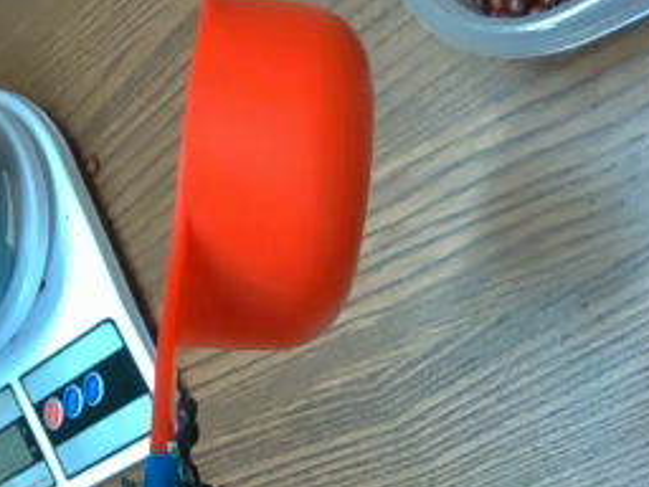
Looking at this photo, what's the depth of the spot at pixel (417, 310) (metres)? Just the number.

0.329

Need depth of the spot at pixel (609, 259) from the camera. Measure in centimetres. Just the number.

30.2

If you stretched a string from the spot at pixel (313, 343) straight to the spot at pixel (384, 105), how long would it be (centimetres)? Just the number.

10.1

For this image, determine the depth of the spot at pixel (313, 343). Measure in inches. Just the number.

13.7

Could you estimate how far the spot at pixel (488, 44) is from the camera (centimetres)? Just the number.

25.1

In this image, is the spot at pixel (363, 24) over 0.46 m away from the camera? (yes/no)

No.

